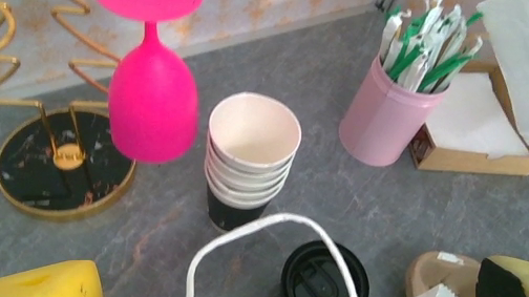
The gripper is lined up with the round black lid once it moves 0.030 m to the right and 0.271 m down.
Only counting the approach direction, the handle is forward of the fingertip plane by 0.113 m.
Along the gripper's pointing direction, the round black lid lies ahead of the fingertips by 0.238 m.
